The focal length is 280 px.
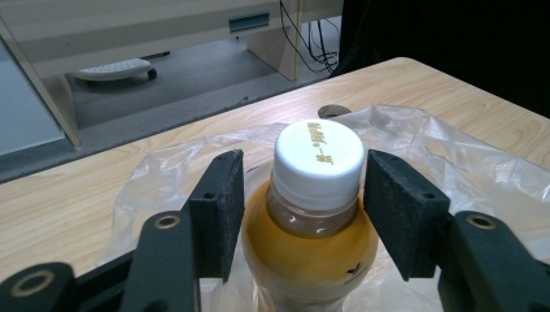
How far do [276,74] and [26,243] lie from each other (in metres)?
1.619

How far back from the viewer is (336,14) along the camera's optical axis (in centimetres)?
156.9

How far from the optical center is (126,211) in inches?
6.26

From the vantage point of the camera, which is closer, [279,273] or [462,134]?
[279,273]

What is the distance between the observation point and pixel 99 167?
318mm

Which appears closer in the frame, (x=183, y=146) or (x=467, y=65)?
(x=183, y=146)

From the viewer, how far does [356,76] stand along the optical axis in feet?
1.580

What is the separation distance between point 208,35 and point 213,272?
1364 mm

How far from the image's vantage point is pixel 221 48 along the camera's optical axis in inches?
79.48

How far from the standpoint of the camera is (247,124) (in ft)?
1.246

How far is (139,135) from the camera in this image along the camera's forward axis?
4.264ft

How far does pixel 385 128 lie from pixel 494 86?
1.193 meters

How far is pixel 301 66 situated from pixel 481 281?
5.706 feet

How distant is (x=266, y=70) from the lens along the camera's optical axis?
1779 millimetres

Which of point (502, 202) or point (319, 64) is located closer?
point (502, 202)

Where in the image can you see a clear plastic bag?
[454,150]

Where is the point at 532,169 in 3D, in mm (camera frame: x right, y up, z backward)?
(198, -11, -213)

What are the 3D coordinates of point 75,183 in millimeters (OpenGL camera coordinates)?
(-212, -31, -298)

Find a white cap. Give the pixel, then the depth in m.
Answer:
[318, 156], 0.075 m
